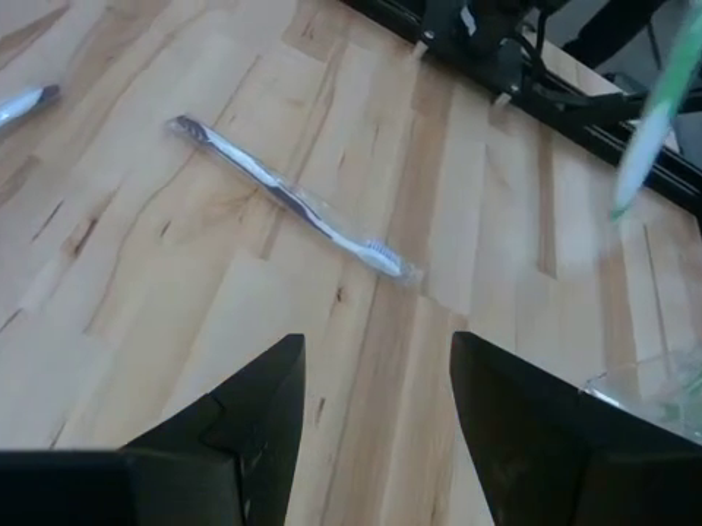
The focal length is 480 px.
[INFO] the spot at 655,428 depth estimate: 0.064 m
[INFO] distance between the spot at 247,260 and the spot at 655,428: 0.260 m
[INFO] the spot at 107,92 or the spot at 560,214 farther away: The spot at 560,214
